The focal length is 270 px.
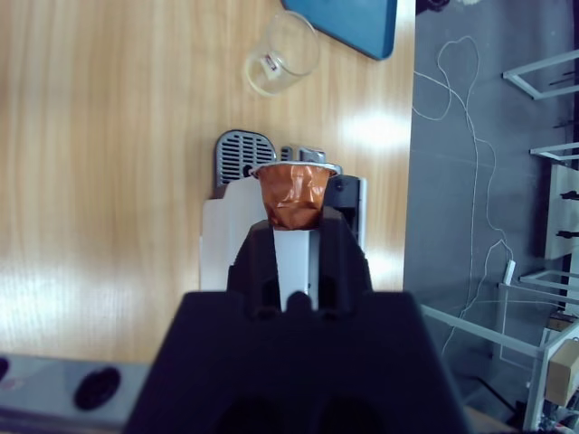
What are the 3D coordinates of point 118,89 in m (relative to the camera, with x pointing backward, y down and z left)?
(-0.299, -0.158, 0.201)

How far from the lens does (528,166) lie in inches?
102.12

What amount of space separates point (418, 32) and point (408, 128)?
62.21 inches

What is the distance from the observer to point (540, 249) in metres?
2.93

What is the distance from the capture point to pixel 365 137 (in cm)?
49.4

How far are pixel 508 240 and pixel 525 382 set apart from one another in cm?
183.1

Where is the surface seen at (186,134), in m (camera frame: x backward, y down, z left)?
(-0.340, -0.121, 0.139)

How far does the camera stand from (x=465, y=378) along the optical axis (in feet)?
7.69

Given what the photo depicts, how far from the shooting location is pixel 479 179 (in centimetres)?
213.1

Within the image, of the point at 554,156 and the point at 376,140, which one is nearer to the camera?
the point at 376,140

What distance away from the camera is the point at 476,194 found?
2.13 meters

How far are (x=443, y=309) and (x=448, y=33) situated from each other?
195.3cm

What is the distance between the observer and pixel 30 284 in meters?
0.27

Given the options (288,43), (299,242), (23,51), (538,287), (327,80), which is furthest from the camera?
(538,287)

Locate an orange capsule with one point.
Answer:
[294, 193]

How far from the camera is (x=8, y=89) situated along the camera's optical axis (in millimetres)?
250

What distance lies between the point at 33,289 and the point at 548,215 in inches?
157.40

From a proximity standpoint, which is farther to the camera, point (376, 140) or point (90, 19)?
point (376, 140)
